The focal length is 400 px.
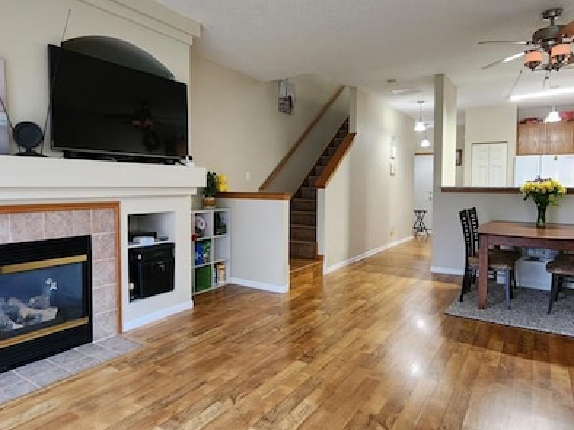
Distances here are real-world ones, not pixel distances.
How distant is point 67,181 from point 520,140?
7550 millimetres

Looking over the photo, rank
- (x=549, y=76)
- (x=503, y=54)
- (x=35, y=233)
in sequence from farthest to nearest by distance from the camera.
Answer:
(x=549, y=76)
(x=503, y=54)
(x=35, y=233)

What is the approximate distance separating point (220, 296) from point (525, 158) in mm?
6101

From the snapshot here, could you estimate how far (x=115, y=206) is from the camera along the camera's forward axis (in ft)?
10.3

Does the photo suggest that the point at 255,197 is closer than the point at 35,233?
No

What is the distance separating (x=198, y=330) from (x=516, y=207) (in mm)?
4217

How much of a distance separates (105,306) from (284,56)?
3214 mm

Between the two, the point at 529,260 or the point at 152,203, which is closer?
the point at 152,203

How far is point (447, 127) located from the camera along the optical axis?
557cm

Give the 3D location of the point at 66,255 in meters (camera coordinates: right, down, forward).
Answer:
(-1.58, 0.29, 2.84)

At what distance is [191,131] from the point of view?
4.52 m

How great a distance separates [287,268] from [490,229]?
7.06 feet

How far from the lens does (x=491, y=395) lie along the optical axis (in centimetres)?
234

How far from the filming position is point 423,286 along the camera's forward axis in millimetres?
4787

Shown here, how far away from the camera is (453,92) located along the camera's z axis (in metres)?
5.79

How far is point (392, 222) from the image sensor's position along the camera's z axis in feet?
25.5

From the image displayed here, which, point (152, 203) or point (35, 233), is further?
point (152, 203)

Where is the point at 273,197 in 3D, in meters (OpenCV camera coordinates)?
(-0.15, -0.20, 4.38)

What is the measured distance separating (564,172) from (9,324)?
8012mm

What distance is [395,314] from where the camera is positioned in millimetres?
3780

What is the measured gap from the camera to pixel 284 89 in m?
6.03

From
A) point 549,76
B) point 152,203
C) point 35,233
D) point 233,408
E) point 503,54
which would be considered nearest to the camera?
point 233,408

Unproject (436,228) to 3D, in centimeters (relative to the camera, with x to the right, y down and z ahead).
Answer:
(211, 18, 561)
